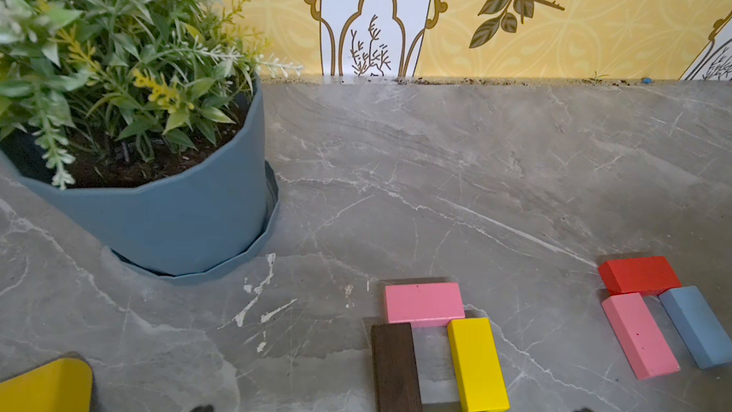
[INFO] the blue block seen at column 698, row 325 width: 3.2 cm
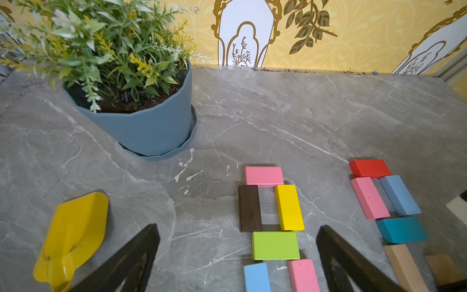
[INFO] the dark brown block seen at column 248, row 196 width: 2.9 cm
